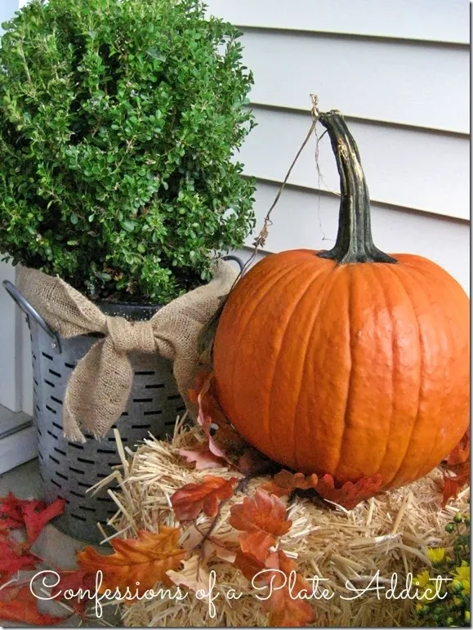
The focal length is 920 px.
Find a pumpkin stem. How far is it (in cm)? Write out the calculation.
Pixel: (350, 198)
Endpoints: (335, 110), (359, 261)
Apparent size = √((359 − 335)² + (261 − 110)²) = 153 px
Real size ≈ 19.7 cm
Depth = focal length × real size / apparent size = 920 × 19.7 / 153 = 118.5 cm
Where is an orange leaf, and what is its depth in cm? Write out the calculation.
Pixel: (136, 560)
Endpoints: (81, 568), (183, 549)
Apparent size = √((183 − 81)² + (568 − 549)²) = 104 px
Real size ≈ 12.0 cm
Depth = focal length × real size / apparent size = 920 × 12.0 / 104 = 106.2 cm
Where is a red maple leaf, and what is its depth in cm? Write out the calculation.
Pixel: (259, 523)
Endpoints: (255, 557), (263, 490)
Apparent size = √((263 − 255)² + (557 − 490)²) = 67 px
Real size ≈ 7.6 cm
Depth = focal length × real size / apparent size = 920 × 7.6 / 67 = 104.4 cm
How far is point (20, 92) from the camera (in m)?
1.226
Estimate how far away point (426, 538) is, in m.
1.099
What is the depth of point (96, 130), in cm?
123.6
